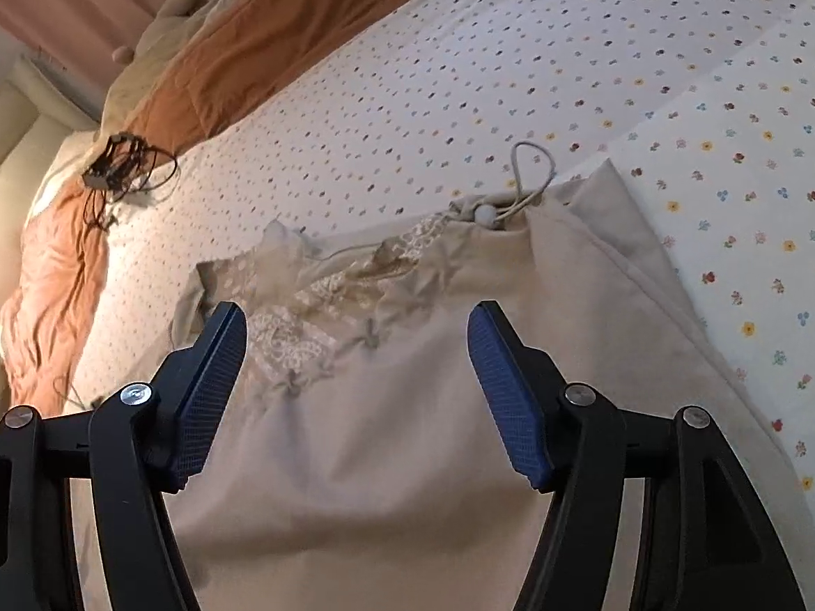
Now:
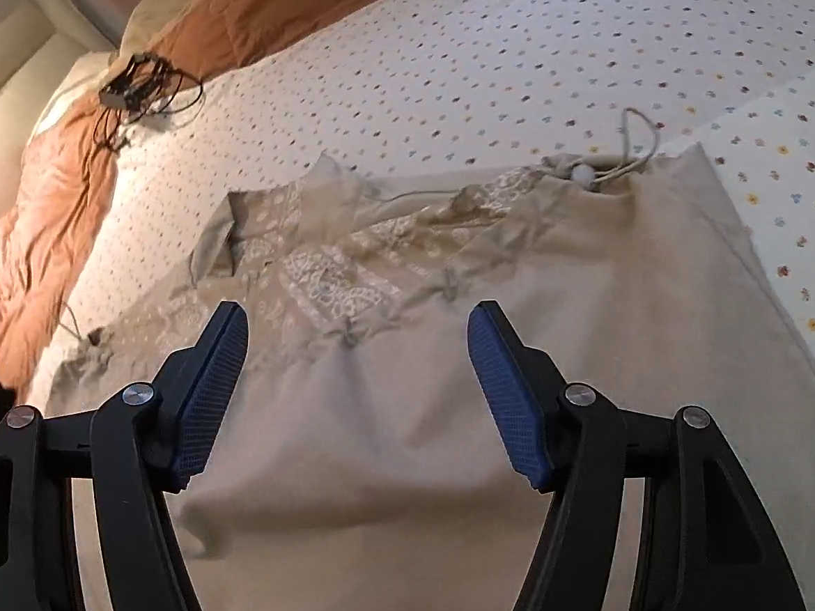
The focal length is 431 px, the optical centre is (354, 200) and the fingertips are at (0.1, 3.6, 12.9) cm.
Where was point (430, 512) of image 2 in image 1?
[353, 538]
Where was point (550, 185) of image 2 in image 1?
[456, 229]
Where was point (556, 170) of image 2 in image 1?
[461, 214]
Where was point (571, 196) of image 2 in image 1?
[475, 237]
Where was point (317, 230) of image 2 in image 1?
[271, 292]
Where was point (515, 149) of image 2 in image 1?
[438, 193]
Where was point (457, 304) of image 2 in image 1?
[379, 351]
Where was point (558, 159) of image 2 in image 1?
[462, 203]
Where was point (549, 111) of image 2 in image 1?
[471, 150]
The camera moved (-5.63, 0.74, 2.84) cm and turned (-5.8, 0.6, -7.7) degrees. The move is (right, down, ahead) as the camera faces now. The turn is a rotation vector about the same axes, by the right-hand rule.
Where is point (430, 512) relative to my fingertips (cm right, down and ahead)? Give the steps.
Match in image 1: (353, 538)
Lens distortion: too large to triangulate
Depth by eye ≈ 16.6 cm
Right of the camera ≈ 3.7 cm
Down from the camera ≈ 15.1 cm
Offset = (right, down, depth) − fingertips = (3.7, 15.1, 16.6) − (0.1, 3.6, 12.9) = (3.6, 11.5, 3.7) cm
Between the fingers? no
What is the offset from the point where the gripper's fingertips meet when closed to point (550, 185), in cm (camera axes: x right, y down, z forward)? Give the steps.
Match in image 1: (456, 229)
Lens distortion: too large to triangulate
Depth by eye ≈ 25.4 cm
Right of the camera ≈ 12.5 cm
Down from the camera ≈ -1.0 cm
Offset = (right, down, depth) − fingertips = (12.5, -1.0, 25.4) − (0.1, 3.6, 12.9) = (12.4, -4.6, 12.5) cm
Between the fingers? no
